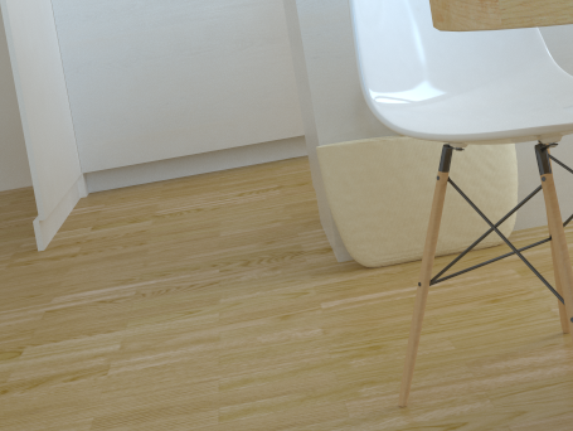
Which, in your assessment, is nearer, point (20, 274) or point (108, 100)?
point (20, 274)

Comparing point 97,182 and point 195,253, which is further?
point 97,182

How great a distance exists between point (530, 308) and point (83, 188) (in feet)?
8.94

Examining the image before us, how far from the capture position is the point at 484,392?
1.94 meters

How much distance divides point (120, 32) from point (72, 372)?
2397 millimetres

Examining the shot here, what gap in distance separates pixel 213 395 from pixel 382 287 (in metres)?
0.63

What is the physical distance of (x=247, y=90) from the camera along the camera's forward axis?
464 cm

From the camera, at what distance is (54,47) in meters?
4.44

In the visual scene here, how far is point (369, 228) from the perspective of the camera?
110 inches

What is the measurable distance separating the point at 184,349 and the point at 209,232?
3.78ft

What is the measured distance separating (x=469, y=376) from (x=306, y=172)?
7.92ft

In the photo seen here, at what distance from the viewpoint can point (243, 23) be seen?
4.58 meters

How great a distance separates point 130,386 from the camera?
2.28 m

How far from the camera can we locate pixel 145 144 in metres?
4.65

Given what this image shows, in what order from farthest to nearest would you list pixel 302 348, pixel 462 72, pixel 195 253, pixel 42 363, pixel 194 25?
pixel 194 25 > pixel 195 253 > pixel 42 363 > pixel 302 348 > pixel 462 72

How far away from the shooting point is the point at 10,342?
2.73 metres

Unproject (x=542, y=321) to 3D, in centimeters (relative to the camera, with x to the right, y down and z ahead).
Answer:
(50, 21, 223)

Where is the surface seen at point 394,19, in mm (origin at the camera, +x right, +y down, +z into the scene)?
(185, -332, 1873)

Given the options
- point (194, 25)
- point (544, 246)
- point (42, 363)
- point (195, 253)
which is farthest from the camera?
point (194, 25)

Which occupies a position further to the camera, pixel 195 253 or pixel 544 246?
pixel 195 253

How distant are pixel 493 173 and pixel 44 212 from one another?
1.62 meters

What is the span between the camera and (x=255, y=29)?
4.59 m

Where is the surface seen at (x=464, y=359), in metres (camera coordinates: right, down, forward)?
(0.33, 0.26, 2.10)
